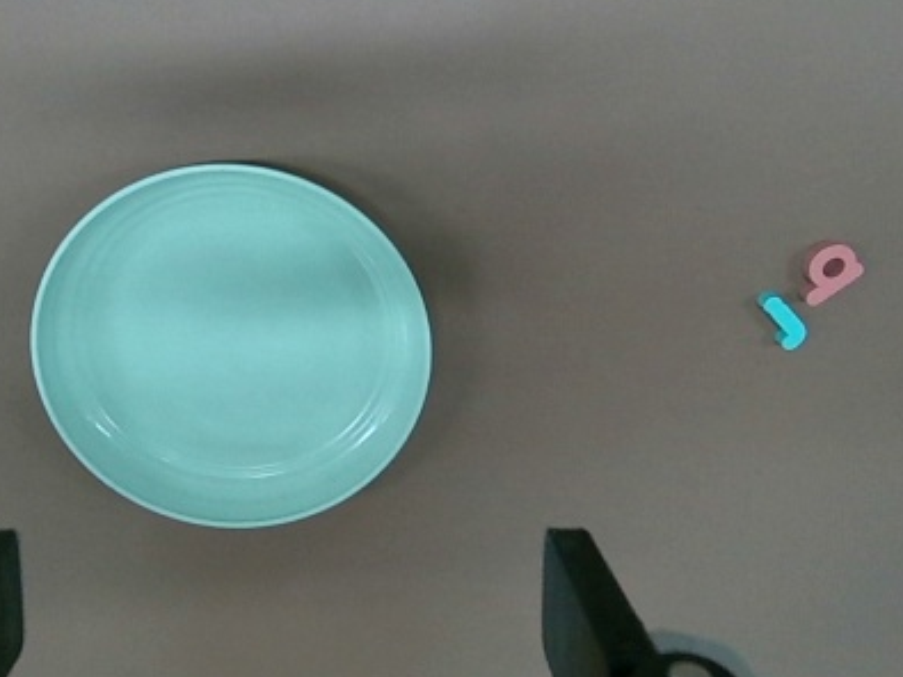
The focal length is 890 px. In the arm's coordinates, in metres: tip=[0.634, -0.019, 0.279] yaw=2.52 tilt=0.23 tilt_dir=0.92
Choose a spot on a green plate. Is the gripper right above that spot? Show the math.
Green plate: pixel (229, 335)
Going straight down, the gripper lands at: (322, 156)
Offset right in the image ≈ -0.050 m
Offset up in the image ≈ -0.092 m
Image right, in the arm's axes = (cos(yaw), sin(yaw)) = (cos(2.52), sin(2.52)) = (-0.813, 0.582)
Image up, in the arm's axes = (-sin(yaw), cos(yaw)) = (-0.582, -0.813)
Move = offset right × image right + offset up × image up = -0.050 × (-0.813, 0.582) + (-0.092) × (-0.582, -0.813) = (0.094, 0.046) m
Goal = tip + move = (0.634, -0.019) + (0.094, 0.046) = (0.728, 0.027) m
Distance to move = √(0.094² + 0.046²) = 0.105 m
Lined up (within 0.02 m)? 0.105 ≥ 0.02, so no
